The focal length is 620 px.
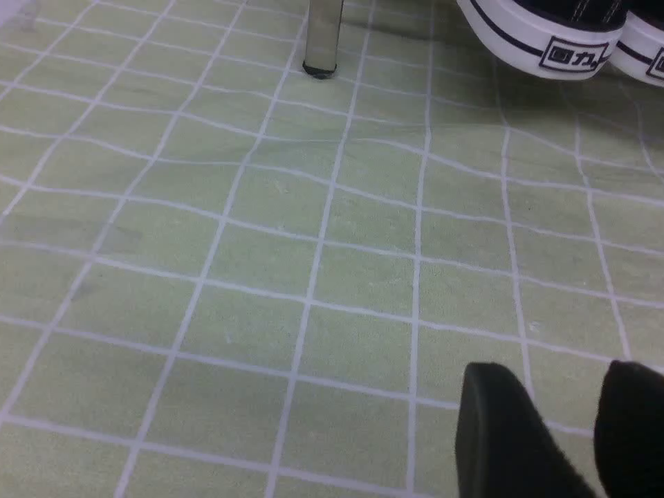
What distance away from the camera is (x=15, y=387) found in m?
0.23

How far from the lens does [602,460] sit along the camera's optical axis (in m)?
0.11

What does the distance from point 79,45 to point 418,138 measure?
0.24m

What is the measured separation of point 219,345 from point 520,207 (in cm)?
19.5

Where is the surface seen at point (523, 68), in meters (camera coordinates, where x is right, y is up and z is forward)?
(0.098, 0.093, 0.325)

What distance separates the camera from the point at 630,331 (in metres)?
0.30

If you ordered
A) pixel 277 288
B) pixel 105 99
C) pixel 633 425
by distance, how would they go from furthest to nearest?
pixel 105 99 > pixel 277 288 > pixel 633 425

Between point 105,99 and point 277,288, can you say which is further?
point 105,99

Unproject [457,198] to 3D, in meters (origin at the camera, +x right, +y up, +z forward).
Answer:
(0.071, 0.028, 0.357)

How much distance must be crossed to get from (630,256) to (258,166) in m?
0.21

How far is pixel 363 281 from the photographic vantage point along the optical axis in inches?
11.73

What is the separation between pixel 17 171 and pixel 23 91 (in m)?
0.08

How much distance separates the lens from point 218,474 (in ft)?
0.72

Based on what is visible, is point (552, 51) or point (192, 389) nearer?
point (192, 389)

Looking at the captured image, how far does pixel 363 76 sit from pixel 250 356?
10.29 inches

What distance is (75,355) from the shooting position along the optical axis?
24.5cm

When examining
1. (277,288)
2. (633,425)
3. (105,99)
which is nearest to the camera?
(633,425)

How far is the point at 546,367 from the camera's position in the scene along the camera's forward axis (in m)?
0.28

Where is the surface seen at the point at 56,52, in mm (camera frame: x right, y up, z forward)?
(-183, 130, 415)

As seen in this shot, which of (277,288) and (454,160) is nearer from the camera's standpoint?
(277,288)

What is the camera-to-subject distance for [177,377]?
24.5 cm

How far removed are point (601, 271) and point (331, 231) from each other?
0.463ft

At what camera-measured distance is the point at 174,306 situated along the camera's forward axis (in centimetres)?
27.0
